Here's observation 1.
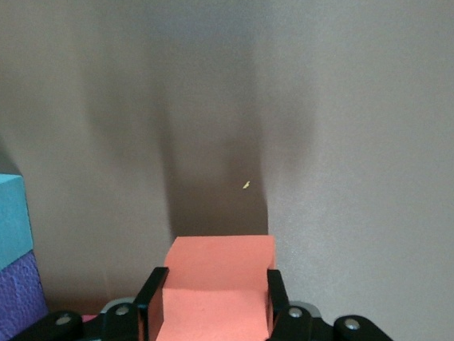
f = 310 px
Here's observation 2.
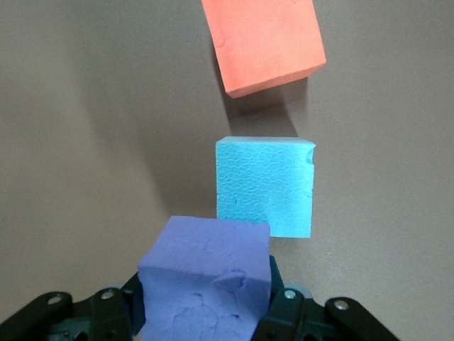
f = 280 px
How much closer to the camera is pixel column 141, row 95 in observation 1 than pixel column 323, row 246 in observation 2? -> 1.2 inches
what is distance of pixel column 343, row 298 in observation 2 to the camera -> about 4.3 inches
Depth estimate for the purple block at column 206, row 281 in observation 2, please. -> about 4.8 inches
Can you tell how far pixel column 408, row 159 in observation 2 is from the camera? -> about 8.4 inches
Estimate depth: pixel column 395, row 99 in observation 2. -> about 8.1 inches
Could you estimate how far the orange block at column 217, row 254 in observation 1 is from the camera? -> about 6.6 inches
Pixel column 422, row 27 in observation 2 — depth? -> about 7.7 inches
